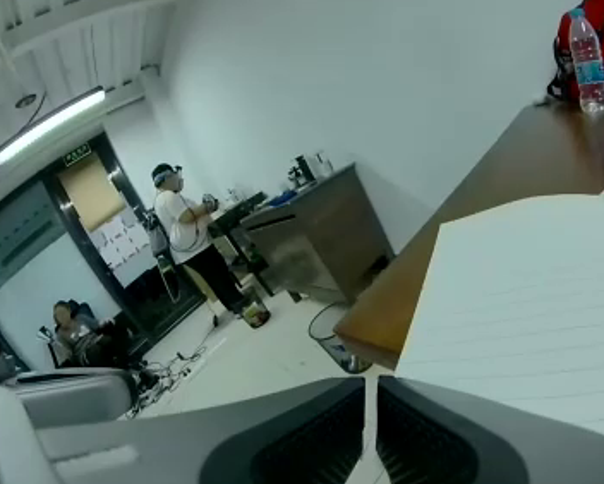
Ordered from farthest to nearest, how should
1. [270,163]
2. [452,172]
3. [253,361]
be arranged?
[270,163], [253,361], [452,172]

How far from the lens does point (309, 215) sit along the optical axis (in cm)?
126.6

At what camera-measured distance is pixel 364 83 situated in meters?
1.065

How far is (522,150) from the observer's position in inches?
11.91

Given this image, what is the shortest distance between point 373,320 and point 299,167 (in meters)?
1.639

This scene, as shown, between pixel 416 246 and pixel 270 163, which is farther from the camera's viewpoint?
pixel 270 163

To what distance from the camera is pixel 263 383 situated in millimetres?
1425

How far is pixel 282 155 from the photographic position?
186.0cm

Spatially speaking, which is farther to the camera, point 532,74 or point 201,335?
point 201,335

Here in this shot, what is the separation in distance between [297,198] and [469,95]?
2.790ft

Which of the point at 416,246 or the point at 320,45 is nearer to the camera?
the point at 416,246

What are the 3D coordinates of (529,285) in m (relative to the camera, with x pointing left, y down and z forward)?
(-0.134, 0.026, 0.115)

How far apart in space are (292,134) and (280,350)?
4.511 feet

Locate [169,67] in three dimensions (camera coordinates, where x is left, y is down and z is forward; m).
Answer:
(1.516, -1.842, 2.535)

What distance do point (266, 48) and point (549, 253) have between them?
1.751 m

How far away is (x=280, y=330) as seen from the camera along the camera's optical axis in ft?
6.037

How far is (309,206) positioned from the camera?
1.268m

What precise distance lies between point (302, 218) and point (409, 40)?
886 millimetres

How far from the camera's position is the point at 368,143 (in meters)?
1.240

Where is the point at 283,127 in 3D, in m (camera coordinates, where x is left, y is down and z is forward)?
(0.138, -0.741, 1.671)

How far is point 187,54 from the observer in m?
2.085

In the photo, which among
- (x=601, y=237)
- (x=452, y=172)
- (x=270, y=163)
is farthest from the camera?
(x=270, y=163)

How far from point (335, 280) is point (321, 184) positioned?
496mm
